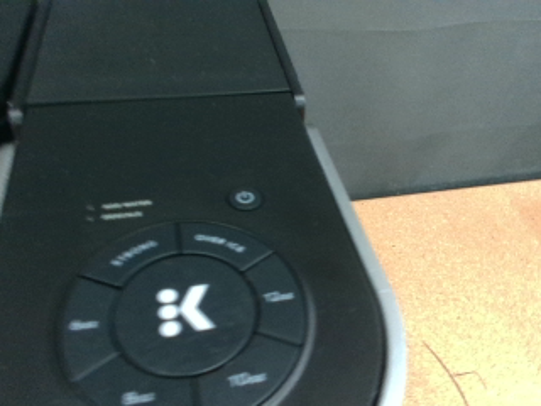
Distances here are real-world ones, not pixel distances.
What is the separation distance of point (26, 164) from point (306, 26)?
1.212ft

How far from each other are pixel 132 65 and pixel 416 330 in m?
0.376

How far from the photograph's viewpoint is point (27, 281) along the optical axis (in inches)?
5.77

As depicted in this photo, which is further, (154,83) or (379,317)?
(154,83)

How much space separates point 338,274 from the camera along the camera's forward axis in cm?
15.5

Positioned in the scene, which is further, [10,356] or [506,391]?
[506,391]

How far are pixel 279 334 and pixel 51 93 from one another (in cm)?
14.2

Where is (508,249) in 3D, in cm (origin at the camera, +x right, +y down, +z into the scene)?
(25.3, 5.2, 57.6)

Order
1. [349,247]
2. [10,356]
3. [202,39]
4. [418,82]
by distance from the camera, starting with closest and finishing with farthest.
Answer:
1. [10,356]
2. [349,247]
3. [202,39]
4. [418,82]

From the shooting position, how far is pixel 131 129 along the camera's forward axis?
0.650 feet

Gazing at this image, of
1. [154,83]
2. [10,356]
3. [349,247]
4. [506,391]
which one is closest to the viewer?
[10,356]

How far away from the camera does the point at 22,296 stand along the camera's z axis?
143 mm

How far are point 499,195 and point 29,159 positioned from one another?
1.907ft

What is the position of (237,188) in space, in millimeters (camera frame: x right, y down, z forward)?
(-14, -5, 178)

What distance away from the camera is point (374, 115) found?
57.4cm

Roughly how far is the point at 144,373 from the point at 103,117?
4.38 inches

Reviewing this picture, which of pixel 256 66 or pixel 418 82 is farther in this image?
pixel 418 82

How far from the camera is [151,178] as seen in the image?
17.9 centimetres

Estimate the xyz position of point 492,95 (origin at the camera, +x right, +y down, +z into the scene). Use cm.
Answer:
(24.6, -12.3, 60.1)

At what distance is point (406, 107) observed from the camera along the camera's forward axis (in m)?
0.578

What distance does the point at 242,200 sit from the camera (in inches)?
6.87

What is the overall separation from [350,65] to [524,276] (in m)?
0.287

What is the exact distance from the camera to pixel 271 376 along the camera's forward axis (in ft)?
0.425
